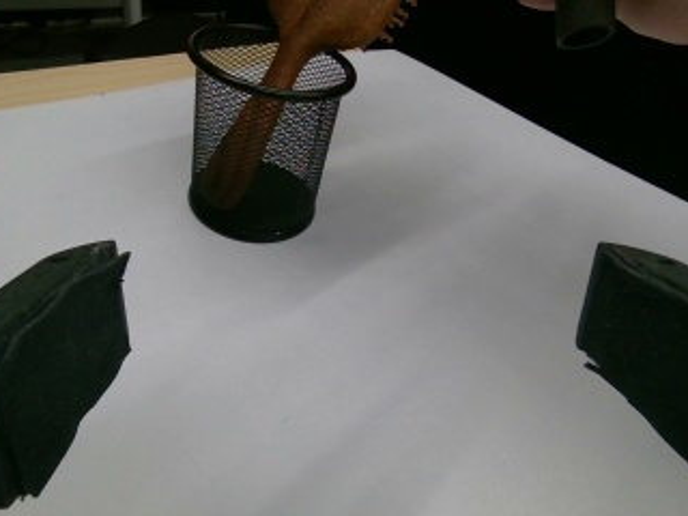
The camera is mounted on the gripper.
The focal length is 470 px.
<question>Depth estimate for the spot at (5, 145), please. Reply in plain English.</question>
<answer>The camera sees the spot at (5, 145) at a depth of 28.9 centimeters.</answer>
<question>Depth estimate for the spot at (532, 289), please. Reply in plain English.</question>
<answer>The camera sees the spot at (532, 289) at a depth of 31.8 centimeters.</answer>
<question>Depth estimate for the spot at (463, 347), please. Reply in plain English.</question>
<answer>The camera sees the spot at (463, 347) at a depth of 26.3 centimeters.</answer>
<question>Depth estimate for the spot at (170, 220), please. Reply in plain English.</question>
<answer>The camera sees the spot at (170, 220) at a depth of 27.8 centimeters.</answer>
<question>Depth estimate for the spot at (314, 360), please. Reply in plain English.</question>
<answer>The camera sees the spot at (314, 360) at a depth of 23.1 centimeters.</answer>
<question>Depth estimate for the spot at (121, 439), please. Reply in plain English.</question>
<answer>The camera sees the spot at (121, 439) at a depth of 17.9 centimeters.</answer>
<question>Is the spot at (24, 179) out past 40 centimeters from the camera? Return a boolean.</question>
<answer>false</answer>
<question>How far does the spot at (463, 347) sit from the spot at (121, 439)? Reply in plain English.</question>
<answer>The distance separating the spot at (121, 439) and the spot at (463, 347) is roughly 17.7 centimeters.</answer>
